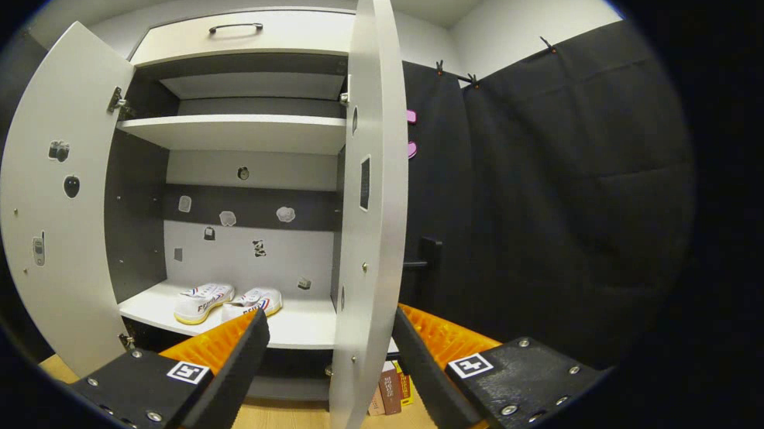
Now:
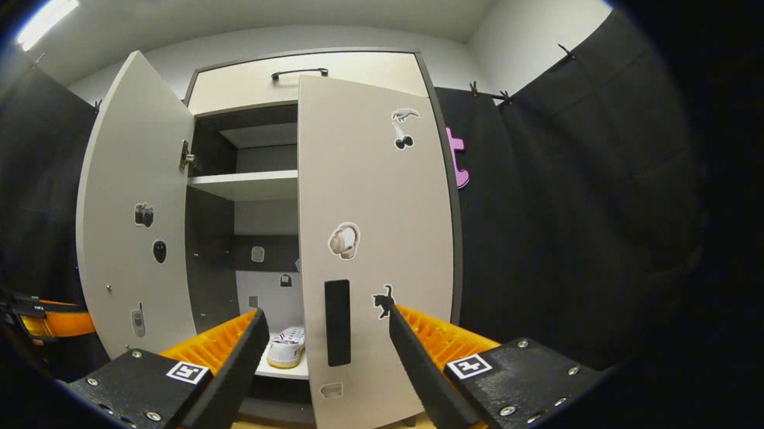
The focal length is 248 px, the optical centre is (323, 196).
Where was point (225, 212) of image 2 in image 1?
[157, 160]
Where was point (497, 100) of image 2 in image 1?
[463, 82]
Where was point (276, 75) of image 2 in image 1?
[214, 28]
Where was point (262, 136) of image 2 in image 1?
[203, 88]
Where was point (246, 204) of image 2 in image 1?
[182, 153]
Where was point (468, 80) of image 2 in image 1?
[436, 58]
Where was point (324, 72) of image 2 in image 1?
[259, 27]
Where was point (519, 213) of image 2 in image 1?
[466, 195]
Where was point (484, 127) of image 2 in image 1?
[441, 104]
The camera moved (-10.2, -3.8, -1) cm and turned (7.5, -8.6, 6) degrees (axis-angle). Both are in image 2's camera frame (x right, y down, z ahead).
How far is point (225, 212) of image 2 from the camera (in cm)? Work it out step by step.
In image 1: (157, 160)
Lens distortion: too large to triangulate
Depth by eye ≈ 63.7 cm
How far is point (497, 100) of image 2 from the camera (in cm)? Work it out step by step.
In image 1: (463, 82)
Lens distortion: too large to triangulate
Depth by eye ≈ 85.0 cm
